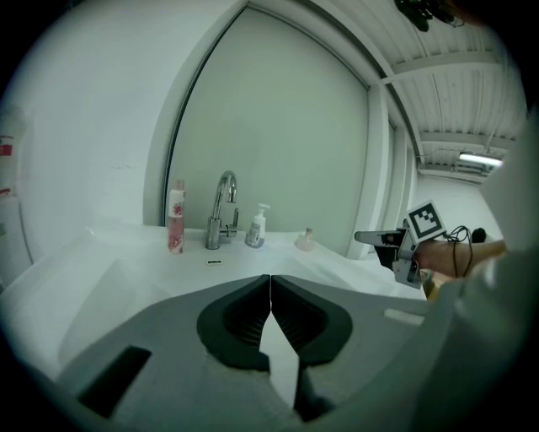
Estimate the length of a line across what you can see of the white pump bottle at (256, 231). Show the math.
Physical size ≈ 16.5 cm
Edge pixels: (253, 247), (262, 204)
Size in the image = √((262 - 253)² + (247 - 204)²) = 44 px
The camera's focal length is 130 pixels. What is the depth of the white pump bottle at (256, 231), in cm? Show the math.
Distance from the camera = focal length · physical size / size in the image = 130 · 16.5 / 44 = 48.8 cm
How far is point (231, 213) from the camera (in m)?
0.605
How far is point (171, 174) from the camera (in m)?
0.461
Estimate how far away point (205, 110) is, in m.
0.453
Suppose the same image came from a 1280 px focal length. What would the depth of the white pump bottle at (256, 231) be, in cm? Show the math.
Distance from the camera = focal length · physical size / size in the image = 1280 · 16.5 / 44 = 480.0 cm
